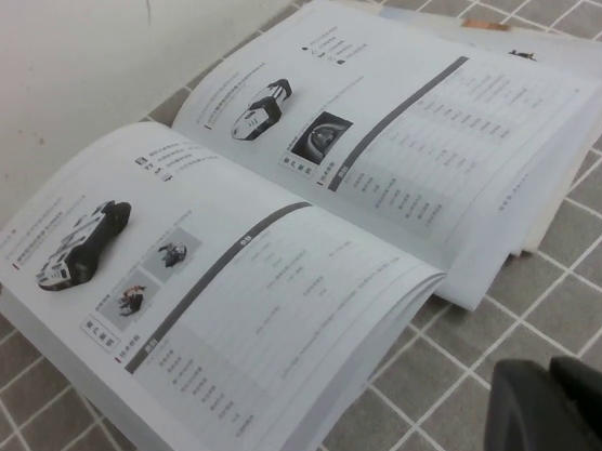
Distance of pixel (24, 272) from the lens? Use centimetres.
48.7 centimetres.
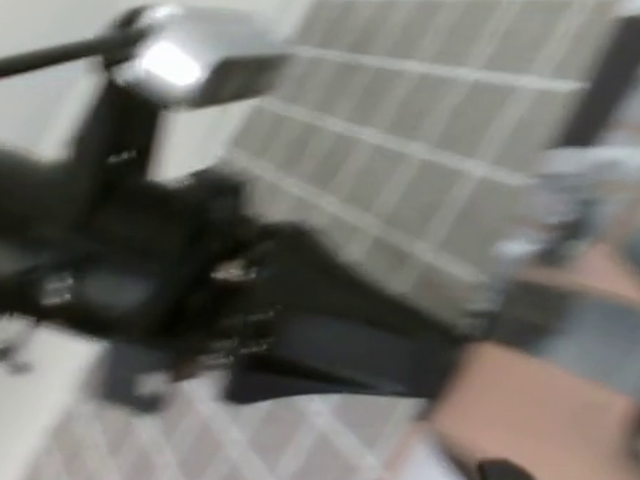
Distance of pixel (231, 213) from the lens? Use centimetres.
27.9 centimetres.
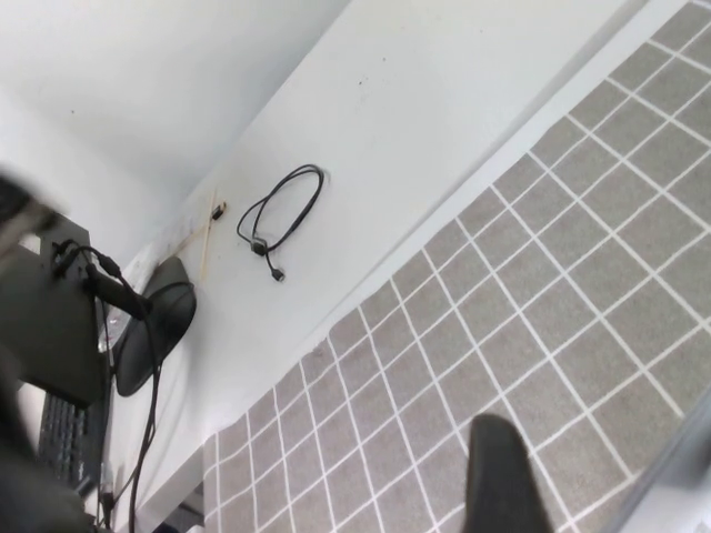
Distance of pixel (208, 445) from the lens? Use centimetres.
66.7 centimetres.
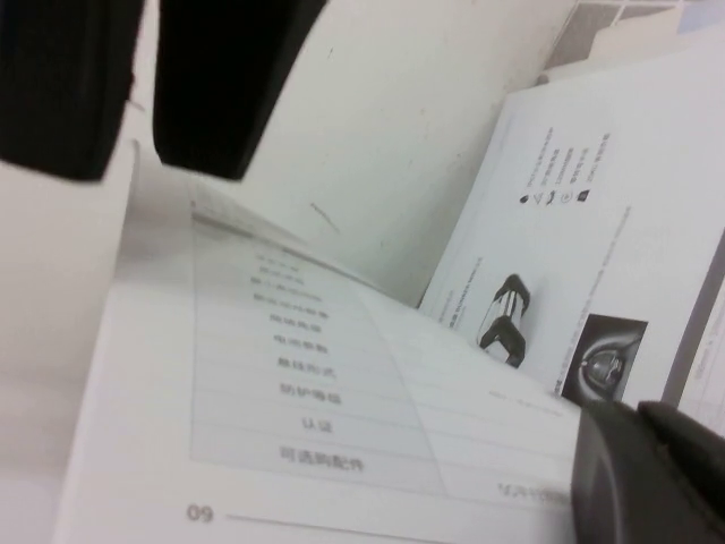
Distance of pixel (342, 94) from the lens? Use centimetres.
40.2 centimetres.
